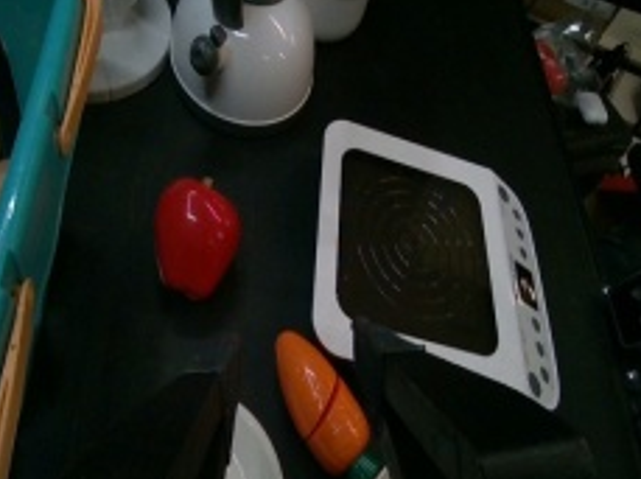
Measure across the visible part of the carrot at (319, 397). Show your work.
Real span ≈ 3.1 cm
Opposite edges: (293, 415), (341, 382)
Span in the image = √((341 − 293)² + (415 − 382)²) = 58 px
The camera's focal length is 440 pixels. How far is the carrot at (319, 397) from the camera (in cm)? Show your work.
Distance = focal length × real span / span in the image = 440 × 3.1 / 58 = 23.5 cm
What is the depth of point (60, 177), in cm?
17.5
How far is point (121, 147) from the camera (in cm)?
31.9
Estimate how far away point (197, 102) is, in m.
0.333
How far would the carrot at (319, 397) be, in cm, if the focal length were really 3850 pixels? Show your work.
Distance = focal length × real span / span in the image = 3850 × 3.1 / 58 = 205.8 cm
